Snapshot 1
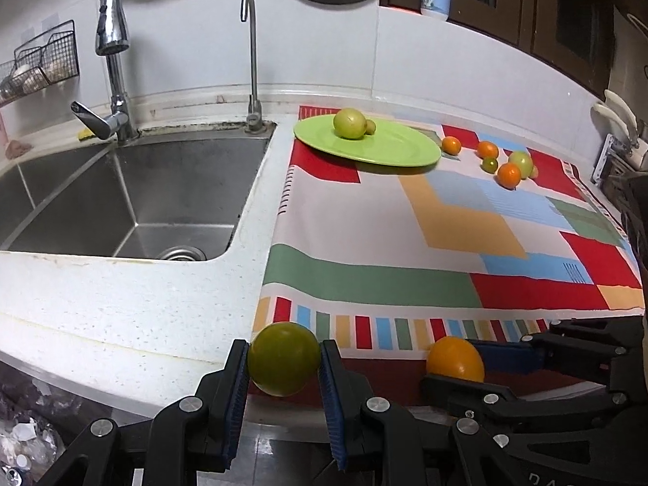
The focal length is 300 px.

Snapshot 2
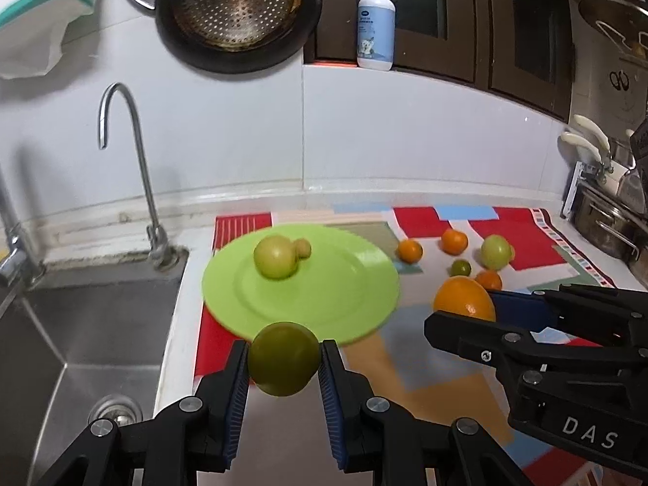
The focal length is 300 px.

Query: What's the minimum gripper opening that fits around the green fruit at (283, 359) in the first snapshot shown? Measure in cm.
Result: 2.7 centimeters
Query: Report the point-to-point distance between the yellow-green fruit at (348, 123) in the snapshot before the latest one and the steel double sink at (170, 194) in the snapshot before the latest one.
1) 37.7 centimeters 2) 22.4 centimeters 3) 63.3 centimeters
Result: 1
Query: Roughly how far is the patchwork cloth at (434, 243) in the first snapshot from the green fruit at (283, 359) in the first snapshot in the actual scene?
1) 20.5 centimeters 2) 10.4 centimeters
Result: 1
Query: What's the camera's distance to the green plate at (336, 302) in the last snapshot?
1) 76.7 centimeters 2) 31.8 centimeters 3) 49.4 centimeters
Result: 2
